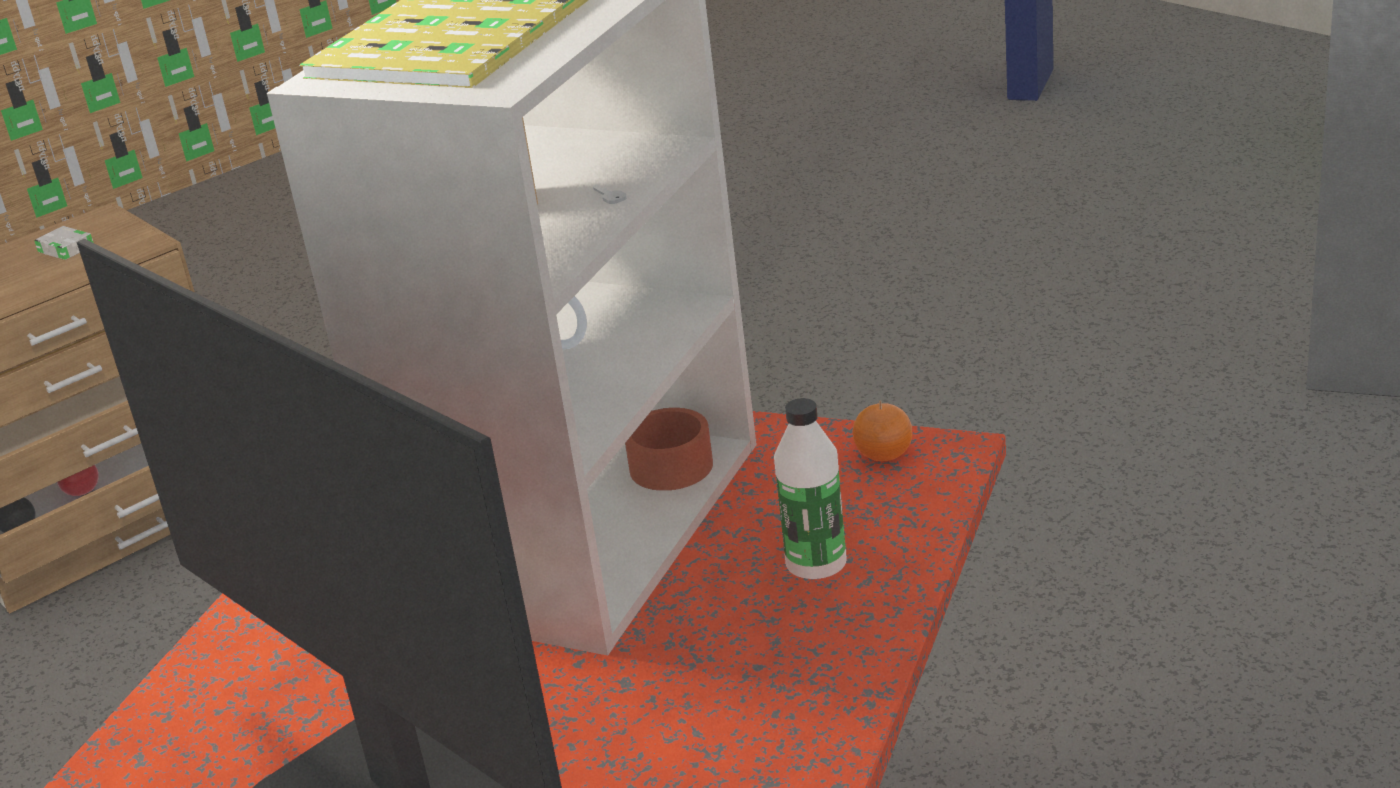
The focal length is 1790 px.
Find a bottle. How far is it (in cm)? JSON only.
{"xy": [809, 495], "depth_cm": 172.0}
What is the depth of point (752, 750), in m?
1.567
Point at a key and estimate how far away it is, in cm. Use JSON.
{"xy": [610, 195], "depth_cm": 169.0}
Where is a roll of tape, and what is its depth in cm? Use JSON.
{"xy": [670, 450], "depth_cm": 188.8}
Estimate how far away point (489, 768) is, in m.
1.354
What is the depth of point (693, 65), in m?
1.760
